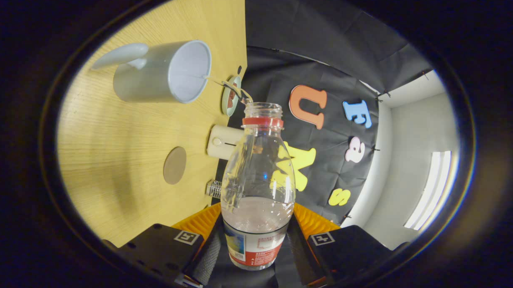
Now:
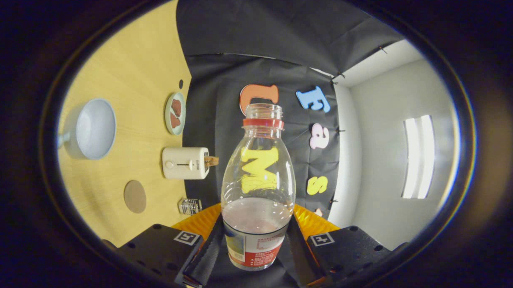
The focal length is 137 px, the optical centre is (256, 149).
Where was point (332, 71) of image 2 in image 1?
[379, 88]
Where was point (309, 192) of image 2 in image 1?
[330, 202]
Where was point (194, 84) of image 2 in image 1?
[248, 73]
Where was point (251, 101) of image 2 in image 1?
[299, 101]
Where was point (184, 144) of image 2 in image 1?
[228, 129]
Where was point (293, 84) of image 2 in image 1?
[342, 93]
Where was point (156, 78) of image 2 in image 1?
[224, 56]
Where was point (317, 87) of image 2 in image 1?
[363, 102]
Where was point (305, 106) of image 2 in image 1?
[349, 117]
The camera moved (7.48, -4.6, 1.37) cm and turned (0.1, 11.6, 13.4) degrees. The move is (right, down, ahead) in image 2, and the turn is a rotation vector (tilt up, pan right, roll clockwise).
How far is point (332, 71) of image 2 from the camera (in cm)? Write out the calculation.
In image 1: (379, 88)
Lens distortion: too large to triangulate
Depth ≈ 101.7 cm
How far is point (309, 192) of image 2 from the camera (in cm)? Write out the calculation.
In image 1: (330, 202)
Lens distortion: too large to triangulate
Depth ≈ 113.9 cm
